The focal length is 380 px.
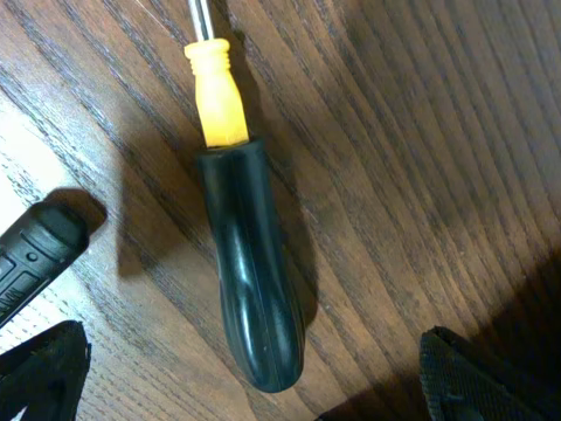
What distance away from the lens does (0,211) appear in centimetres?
9.6

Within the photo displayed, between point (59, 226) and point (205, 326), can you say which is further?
point (205, 326)

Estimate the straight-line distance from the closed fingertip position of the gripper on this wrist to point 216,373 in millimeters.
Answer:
45

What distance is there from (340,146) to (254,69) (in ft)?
0.108

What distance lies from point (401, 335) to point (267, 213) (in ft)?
0.259

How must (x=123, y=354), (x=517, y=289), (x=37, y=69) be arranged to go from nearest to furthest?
(x=37, y=69) → (x=123, y=354) → (x=517, y=289)

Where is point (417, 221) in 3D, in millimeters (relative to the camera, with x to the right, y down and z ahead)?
(44, 4, 126)

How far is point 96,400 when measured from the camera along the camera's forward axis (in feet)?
0.404

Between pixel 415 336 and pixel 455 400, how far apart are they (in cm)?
6.3

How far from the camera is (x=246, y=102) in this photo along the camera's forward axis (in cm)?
10.1

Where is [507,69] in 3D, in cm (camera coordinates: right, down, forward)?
(6.7, -4.1, 11.5)

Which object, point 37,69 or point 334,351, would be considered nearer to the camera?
point 37,69

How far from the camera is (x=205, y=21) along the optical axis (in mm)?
86

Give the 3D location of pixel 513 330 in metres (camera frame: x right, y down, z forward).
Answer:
(0.091, 0.047, 0.154)

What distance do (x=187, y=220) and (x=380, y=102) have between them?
65 mm

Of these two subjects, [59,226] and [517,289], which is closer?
[59,226]

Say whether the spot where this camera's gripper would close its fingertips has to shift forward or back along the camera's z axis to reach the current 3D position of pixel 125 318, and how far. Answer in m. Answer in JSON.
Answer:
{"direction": "forward", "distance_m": 0.020}

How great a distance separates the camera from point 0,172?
93mm

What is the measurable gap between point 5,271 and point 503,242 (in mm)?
154

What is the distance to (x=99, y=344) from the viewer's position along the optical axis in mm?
116

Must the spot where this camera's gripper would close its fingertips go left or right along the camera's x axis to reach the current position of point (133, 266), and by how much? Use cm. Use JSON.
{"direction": "left", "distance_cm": 3.7}

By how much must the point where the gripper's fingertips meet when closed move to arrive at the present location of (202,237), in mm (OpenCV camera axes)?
(-16, -26, 17)

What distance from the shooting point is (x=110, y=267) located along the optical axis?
10.9cm

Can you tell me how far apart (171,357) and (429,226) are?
0.096 m

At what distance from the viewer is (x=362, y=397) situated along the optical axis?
0.149 metres

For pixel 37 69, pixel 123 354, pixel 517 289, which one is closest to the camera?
pixel 37 69

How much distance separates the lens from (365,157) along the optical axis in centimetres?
11.4
